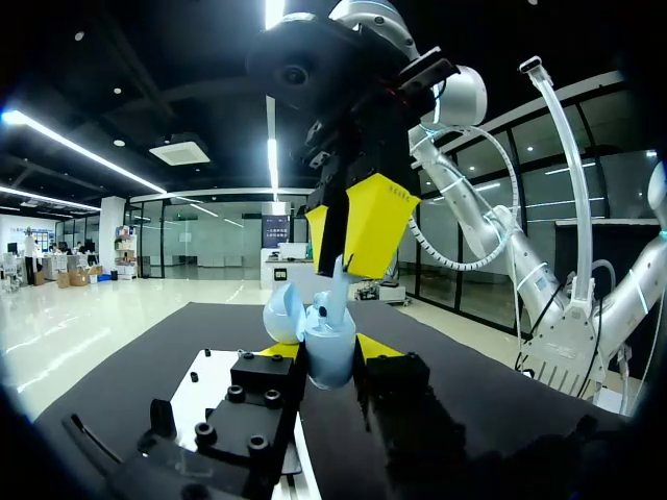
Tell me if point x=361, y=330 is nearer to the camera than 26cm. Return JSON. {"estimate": false}
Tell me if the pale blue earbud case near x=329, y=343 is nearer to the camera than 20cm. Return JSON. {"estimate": true}
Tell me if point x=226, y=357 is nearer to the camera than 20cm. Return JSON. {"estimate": false}
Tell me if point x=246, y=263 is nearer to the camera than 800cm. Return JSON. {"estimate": true}
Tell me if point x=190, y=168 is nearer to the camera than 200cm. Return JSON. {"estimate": false}
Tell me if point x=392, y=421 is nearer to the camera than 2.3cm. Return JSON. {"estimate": false}
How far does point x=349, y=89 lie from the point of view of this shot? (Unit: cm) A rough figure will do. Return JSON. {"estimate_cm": 10}
